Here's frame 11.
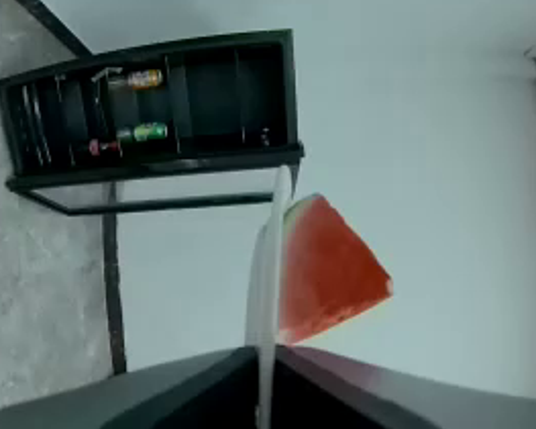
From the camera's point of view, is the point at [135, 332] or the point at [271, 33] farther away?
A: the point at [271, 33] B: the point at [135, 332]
B

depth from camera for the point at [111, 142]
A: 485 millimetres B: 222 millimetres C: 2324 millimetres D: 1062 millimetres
D

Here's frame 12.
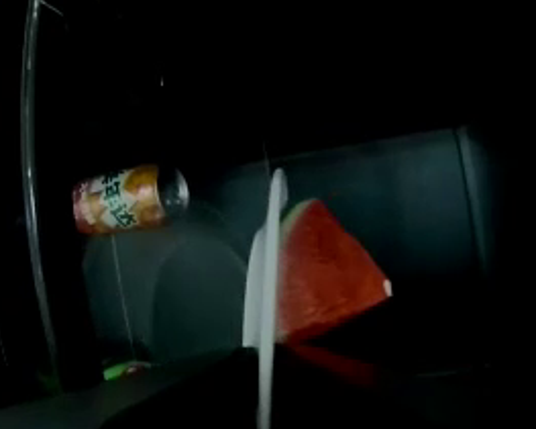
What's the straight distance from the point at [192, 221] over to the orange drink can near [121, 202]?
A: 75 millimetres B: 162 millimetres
A

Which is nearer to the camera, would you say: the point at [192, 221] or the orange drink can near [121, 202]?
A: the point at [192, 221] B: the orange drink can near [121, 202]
B

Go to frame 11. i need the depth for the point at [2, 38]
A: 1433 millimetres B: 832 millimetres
B

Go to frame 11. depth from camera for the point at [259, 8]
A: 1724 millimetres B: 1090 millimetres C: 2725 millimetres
B

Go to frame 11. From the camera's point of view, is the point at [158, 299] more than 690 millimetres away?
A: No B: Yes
B

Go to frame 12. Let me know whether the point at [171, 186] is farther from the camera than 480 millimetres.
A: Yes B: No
B

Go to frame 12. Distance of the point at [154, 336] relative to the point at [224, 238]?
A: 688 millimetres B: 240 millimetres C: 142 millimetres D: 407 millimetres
C

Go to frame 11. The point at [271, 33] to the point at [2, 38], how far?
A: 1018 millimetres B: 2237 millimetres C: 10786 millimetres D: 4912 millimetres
A

